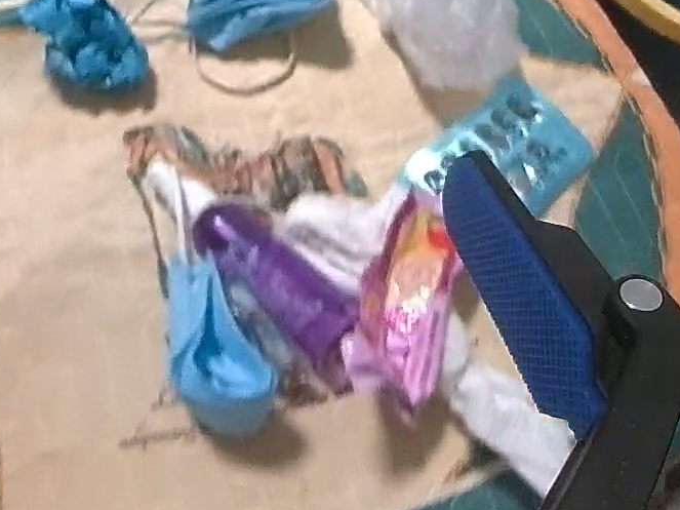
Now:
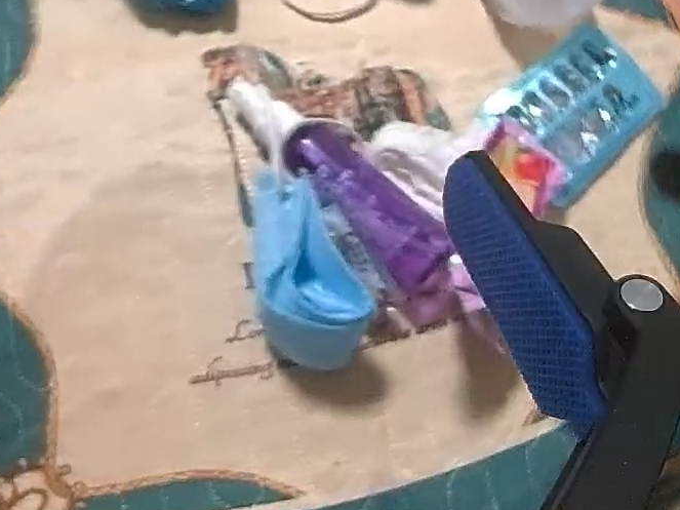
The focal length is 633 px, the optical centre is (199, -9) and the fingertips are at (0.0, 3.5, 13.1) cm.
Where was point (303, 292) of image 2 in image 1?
[210, 367]
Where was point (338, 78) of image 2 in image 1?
[255, 151]
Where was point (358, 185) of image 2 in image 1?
[266, 261]
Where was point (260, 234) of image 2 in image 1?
[173, 312]
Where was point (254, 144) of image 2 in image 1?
[171, 222]
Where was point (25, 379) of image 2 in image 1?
out of view
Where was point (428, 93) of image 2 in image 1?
[345, 161]
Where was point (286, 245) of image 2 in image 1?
[193, 325]
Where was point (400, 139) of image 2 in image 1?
[313, 211]
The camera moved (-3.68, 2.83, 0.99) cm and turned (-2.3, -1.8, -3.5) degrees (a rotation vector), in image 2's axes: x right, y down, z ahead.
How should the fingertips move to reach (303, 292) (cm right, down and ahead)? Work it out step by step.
In image 1: (210, 367)
Lens distortion: too large to triangulate
Estimated depth ≈ 21.7 cm
Right of the camera ≈ 3.9 cm
Down from the camera ≈ 11.3 cm
Offset = (right, down, depth) - fingertips = (3.9, 11.3, 21.7) - (0.0, 3.5, 13.1) = (3.9, 7.8, 8.6) cm
Would closing now pinch that exact spot? no
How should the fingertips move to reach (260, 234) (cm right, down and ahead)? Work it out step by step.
In image 1: (173, 312)
Lens distortion: too large to triangulate
Estimated depth ≈ 24.6 cm
Right of the camera ≈ 2.5 cm
Down from the camera ≈ 10.0 cm
Offset = (right, down, depth) - fingertips = (2.5, 10.0, 24.6) - (0.0, 3.5, 13.1) = (2.5, 6.5, 11.5) cm
Would closing now pinch that exact spot? no
